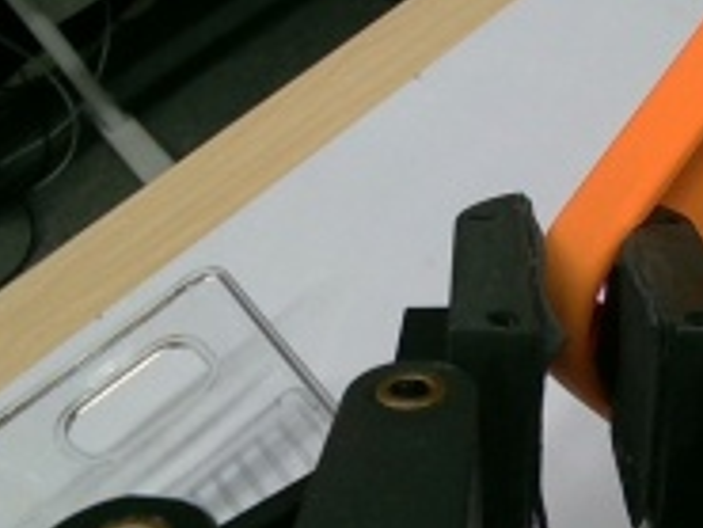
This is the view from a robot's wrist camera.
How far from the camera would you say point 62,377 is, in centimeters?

Maybe 38.7cm.

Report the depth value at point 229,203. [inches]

That's 18.3in.

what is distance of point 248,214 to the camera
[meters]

0.422m from the camera.

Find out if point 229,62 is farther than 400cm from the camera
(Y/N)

N

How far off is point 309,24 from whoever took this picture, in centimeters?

177.5cm, roughly.

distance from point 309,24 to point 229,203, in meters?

Roughly 1.390m in a straight line.

